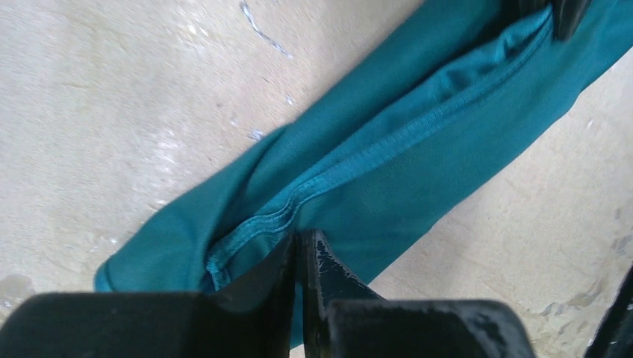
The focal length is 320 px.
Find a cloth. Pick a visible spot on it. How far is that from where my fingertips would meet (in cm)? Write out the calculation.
Where the fingertips would meet: pixel (304, 236), depth ≈ 14.8 cm
Cloth: pixel (359, 173), depth ≈ 15.0 cm
Forward = object depth - fingertip depth = 15.0 - 14.8 = 0.2 cm
Right of the fingertips ≈ 2.5 cm
Down from the fingertips ≈ -2.9 cm
Distance = √(forward² + right² + down²) = √(0.2² + 2.5² + (-2.9)²) = 3.8 cm
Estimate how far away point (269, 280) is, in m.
0.089
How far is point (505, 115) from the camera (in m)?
0.151
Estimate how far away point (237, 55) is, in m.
0.143
